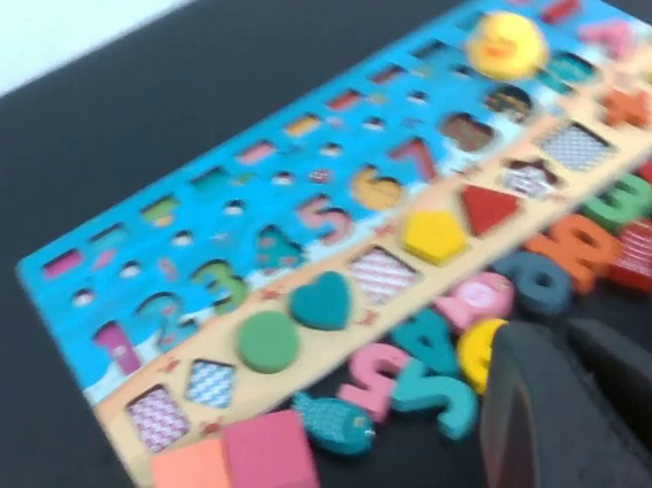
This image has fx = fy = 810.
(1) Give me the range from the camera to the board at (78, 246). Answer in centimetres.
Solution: 52.6 cm
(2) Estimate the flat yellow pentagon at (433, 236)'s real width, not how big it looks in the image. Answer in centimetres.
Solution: 3.6 cm
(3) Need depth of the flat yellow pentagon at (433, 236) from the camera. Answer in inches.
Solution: 18.6 in
